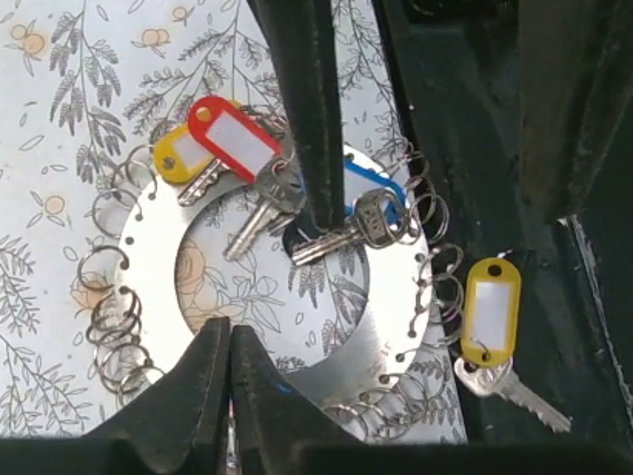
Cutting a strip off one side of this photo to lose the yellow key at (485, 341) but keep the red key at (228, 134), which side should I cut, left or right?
right

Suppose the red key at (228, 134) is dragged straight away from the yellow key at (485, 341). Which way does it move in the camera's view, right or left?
left

